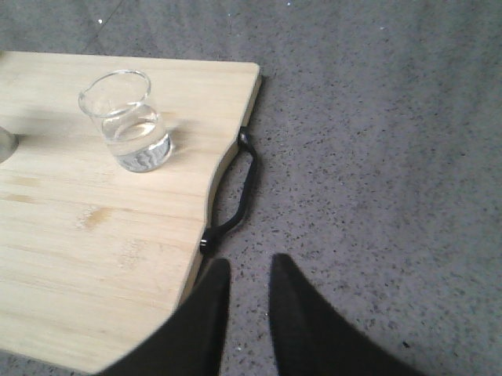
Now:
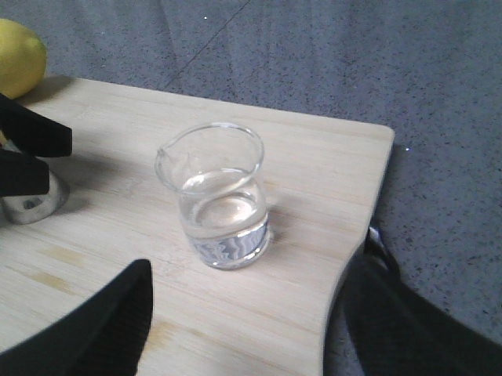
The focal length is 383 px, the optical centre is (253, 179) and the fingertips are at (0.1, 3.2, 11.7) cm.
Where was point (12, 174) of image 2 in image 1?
out of view
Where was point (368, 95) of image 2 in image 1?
[248, 41]
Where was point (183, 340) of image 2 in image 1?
[119, 215]
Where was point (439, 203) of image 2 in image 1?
[290, 112]
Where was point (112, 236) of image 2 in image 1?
[58, 164]
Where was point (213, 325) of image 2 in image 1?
[137, 203]
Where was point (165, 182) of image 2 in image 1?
[88, 115]
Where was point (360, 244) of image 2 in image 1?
[232, 143]
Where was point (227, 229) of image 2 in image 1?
[138, 140]
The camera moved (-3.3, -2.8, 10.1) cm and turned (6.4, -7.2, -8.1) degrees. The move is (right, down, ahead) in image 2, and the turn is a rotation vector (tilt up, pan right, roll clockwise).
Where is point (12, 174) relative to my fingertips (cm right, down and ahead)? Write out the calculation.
Same point in image 1: out of view, so can't triangulate
Estimated depth ≈ 20.4 cm
Right of the camera = (x - centre x) × depth / focal length = (12 - 253) × 20.4 / 383 = -12.8 cm
Down from the camera = (y - centre y) × depth / focal length = (174 - 179) × 20.4 / 383 = -0.3 cm
Offset = (right, down, depth) - fingertips = (-12.8, -0.3, 20.4) - (0.1, 3.2, 11.7) = (-12.9, -3.5, 8.7) cm
Between the fingers? no
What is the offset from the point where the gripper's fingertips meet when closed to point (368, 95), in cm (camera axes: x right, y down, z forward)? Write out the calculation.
Same point in image 1: (248, 41)
Lens distortion: small
Without the rotation = (248, 41) rotated by (-6.4, 7.2, 8.1) degrees = (312, 91)
Parallax in x = 312 - 368 = -56 px
Pixels from centre = 312 - 253 = 59 px
Depth = (focal length × move right - pixels from centre × move ahead) / parallax = (383 × (-3.3) - 59 × 10.1) / (-56) = (-1263.9 - 595.9) / (-56) = -1859.8 / (-56) = 33.2 cm
Right of the camera ≈ 9.8 cm
Down from the camera ≈ -7.2 cm
Offset = (right, down, depth) - fingertips = (9.8, -7.2, 33.2) - (0.1, 3.2, 11.7) = (9.7, -10.4, 21.5) cm
Between the fingers? no
